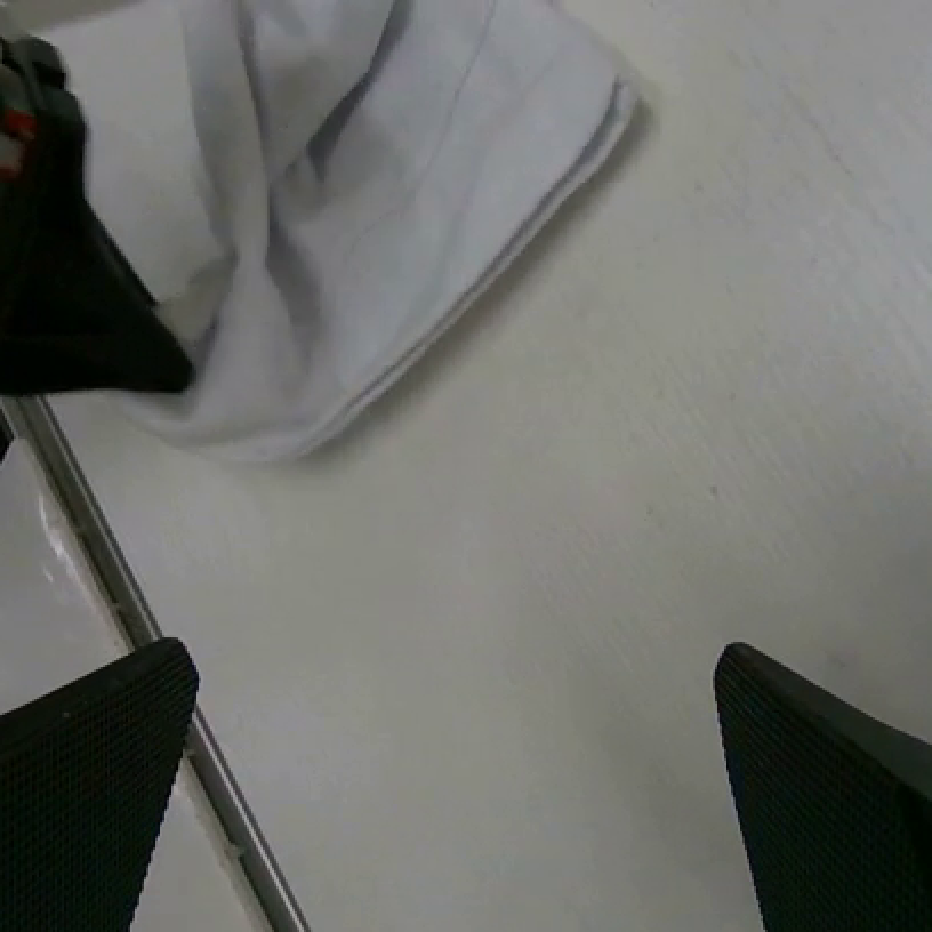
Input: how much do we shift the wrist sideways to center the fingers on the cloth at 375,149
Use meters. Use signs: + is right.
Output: -0.040
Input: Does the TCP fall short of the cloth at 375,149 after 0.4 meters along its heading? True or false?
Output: False.
